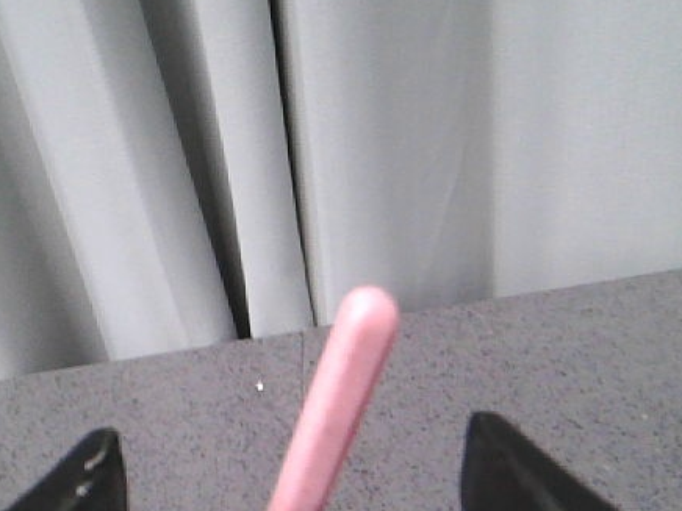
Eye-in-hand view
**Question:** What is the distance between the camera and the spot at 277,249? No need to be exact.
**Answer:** about 18 in

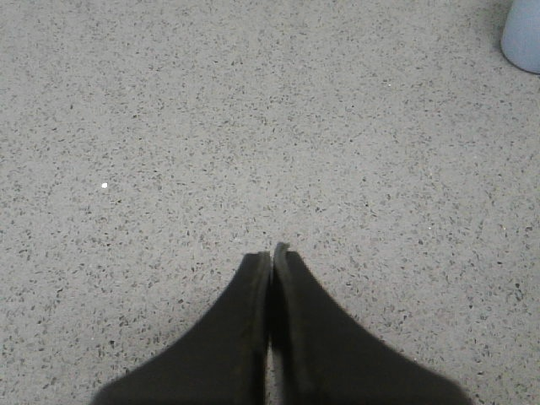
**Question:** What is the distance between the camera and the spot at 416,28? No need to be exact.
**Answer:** about 14 in

